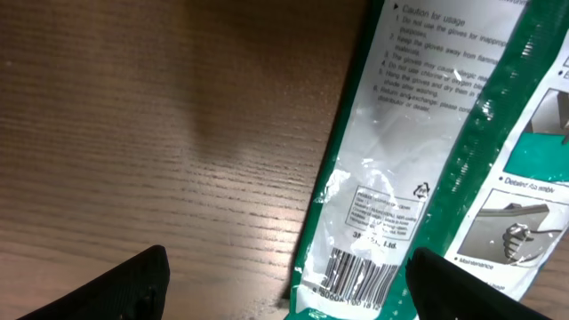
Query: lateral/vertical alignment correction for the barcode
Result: right by 0.040 m and down by 0.056 m
